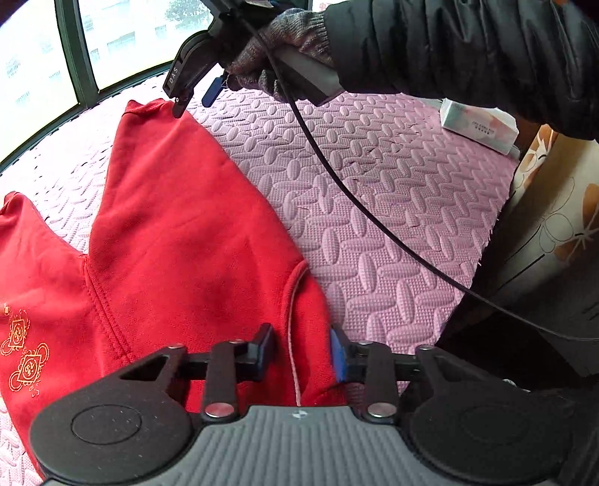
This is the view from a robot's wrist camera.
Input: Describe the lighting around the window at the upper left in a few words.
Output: Bright daylight, overexposed outside
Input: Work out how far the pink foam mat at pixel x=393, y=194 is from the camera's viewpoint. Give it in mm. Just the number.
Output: 256
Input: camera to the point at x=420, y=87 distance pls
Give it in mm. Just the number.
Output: 174
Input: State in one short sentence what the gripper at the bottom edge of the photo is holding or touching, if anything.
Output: It is holding the edge of a red garment between its jaws.
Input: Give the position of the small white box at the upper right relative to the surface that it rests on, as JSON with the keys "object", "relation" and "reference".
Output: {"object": "small white box", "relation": "on", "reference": "pink textured mat"}
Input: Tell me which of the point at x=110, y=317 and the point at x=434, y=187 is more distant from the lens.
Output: point at x=434, y=187
